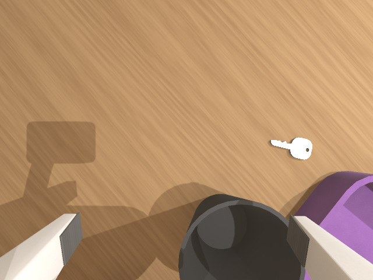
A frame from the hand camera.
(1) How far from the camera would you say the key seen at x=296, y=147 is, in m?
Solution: The depth is 0.262 m.
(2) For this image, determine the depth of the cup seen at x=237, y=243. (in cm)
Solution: The depth is 25.7 cm.
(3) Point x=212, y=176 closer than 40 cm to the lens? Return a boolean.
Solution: True
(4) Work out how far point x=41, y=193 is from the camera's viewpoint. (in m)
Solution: 0.262 m from the camera.
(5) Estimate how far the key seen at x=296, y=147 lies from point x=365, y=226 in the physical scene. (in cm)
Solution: That's roughly 11.0 cm.
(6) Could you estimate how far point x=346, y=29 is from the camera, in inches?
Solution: Estimated at 10.7 in.
